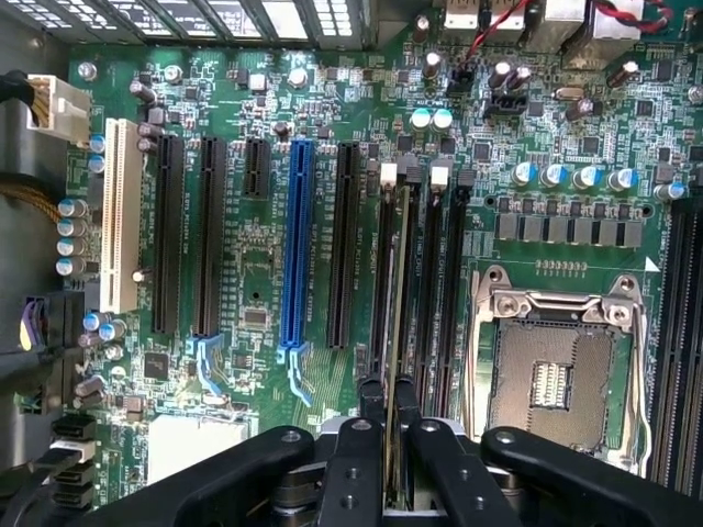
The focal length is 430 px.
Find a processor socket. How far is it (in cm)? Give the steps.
Location: (549, 373)
Edges: (465, 363), (644, 375)
Size in pixels = √((644 - 465)² + (375 - 363)²) = 179 px
Physical size ≈ 7.7 cm
Distance = focal length × physical size / size in pixels = 430 × 7.7 / 179 = 18.5 cm
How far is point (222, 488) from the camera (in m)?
0.08
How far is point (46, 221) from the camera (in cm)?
20.1
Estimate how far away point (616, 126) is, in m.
0.18
